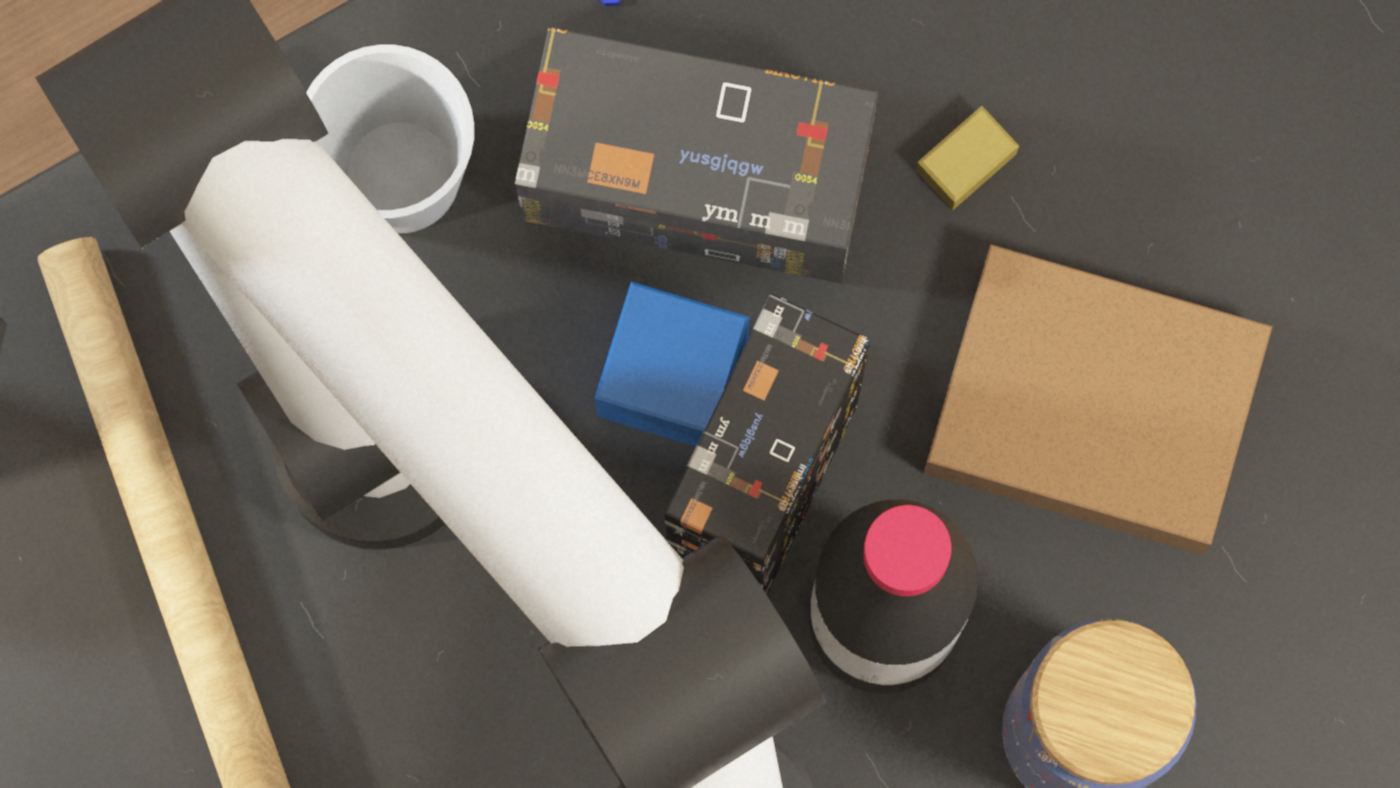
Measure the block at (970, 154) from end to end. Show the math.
Actual span ≈ 3.7 cm
Edges: (933, 188), (1001, 127)
Apparent span = sqrt((1001 - 933)^2 + (188 - 127)^2) = 91 px
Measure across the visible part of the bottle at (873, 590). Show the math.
Actual span ≈ 5.8 cm
Edges: (816, 571), (966, 621)
Apparent span = sqrt((966 - 816)^2 + (621 - 571)^2) = 158 px
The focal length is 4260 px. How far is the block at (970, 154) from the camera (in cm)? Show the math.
Depth = focal length * actual span / apparent span = 4260 * 3.7 / 91 = 173.2 cm
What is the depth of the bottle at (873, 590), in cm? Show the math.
Depth = focal length * actual span / apparent span = 4260 * 5.8 / 158 = 156.4 cm
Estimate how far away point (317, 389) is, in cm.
151.6
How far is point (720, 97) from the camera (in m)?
1.68
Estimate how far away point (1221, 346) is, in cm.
170.1
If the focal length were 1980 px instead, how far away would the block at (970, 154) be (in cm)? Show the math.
Depth = focal length * actual span / apparent span = 1980 * 3.7 / 91 = 80.5 cm
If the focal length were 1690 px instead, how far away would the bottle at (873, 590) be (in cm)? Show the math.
Depth = focal length * actual span / apparent span = 1690 * 5.8 / 158 = 62.0 cm
